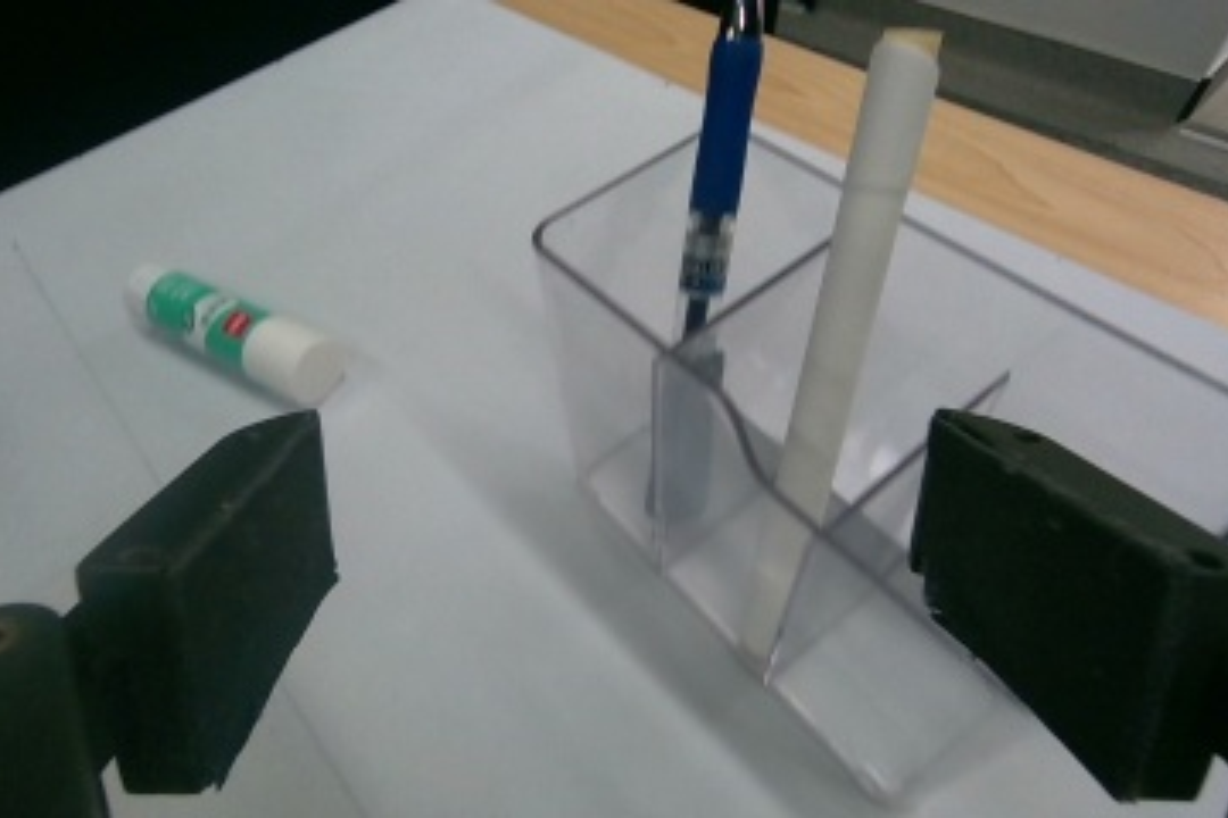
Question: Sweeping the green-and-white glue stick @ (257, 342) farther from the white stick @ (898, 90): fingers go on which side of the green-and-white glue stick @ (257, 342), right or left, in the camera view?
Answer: Right

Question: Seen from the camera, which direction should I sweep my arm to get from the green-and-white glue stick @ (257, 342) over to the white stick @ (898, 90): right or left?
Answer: Right

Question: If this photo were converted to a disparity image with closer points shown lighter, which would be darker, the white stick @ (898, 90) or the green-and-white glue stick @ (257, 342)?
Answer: The green-and-white glue stick

